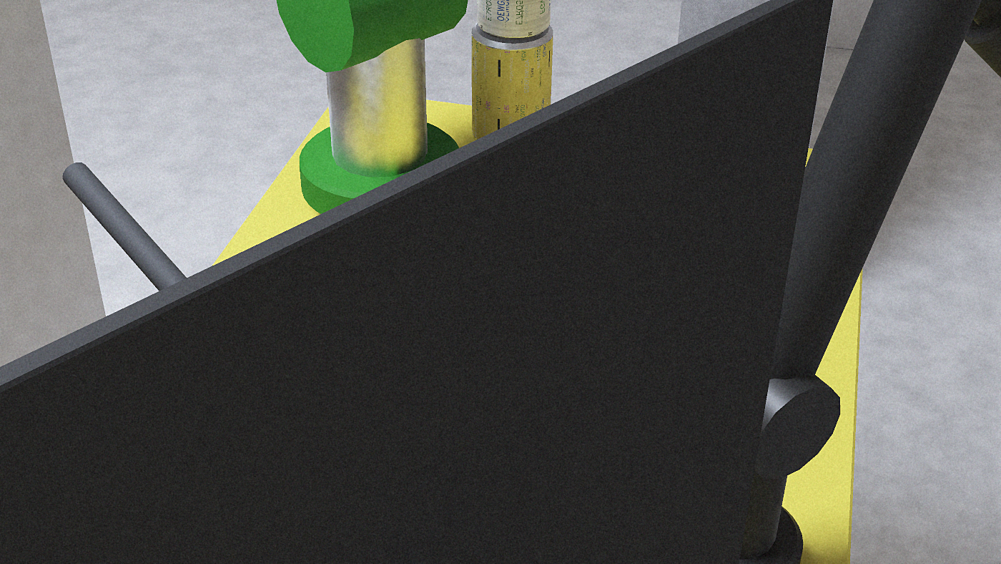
Along the camera's viewing axis, the can seen at [508, 79] is 1189 millimeters out.
The distance of point [758, 532] from the can seen at [508, 79] is about 547 millimeters.
Of point [84, 562] and point [147, 248], the one nearer the lens is point [84, 562].
As far as I can tell, point [790, 299] is 694 millimeters from the camera.
When point [758, 532] and point [553, 81] are compared by camera distance, the farther is point [553, 81].
The distance separating point [84, 562] and point [204, 298] is roughly 75 millimeters.
